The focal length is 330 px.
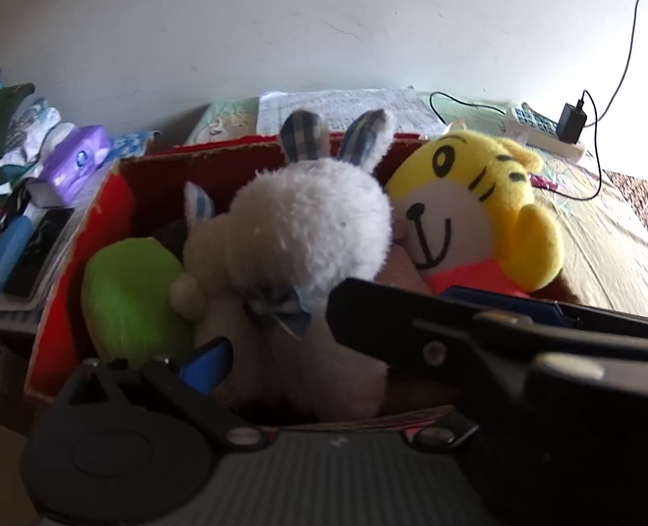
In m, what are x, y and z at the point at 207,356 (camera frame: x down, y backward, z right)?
(0.035, -0.115, -0.044)

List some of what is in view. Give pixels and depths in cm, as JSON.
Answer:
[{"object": "yellow tiger plush", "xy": [477, 215], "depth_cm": 15.9}, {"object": "white bunny plush", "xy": [310, 232], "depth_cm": 12.2}, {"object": "purple tissue pack", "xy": [76, 166], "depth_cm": 41.0}, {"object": "green plush", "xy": [129, 294], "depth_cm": 15.3}, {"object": "red cardboard box", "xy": [90, 228], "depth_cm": 18.0}]

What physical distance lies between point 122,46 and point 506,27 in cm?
76.4

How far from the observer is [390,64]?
21.20 inches

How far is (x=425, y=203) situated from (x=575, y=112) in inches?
19.22

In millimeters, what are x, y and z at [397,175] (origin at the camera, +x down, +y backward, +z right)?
(-58, -208, 48)

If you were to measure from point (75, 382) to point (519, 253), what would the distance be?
194 mm

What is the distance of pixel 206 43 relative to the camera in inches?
19.04

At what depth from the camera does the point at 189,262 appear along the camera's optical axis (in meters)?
0.184

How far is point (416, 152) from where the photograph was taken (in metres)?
0.198

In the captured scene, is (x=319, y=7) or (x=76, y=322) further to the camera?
(x=319, y=7)

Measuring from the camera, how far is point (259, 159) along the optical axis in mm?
231

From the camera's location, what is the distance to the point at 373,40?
500 millimetres

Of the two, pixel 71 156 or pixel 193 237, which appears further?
pixel 71 156

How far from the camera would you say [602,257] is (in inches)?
12.70

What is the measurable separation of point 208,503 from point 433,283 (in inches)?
6.31

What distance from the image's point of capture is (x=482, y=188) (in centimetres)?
15.6

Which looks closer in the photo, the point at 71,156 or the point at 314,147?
the point at 314,147
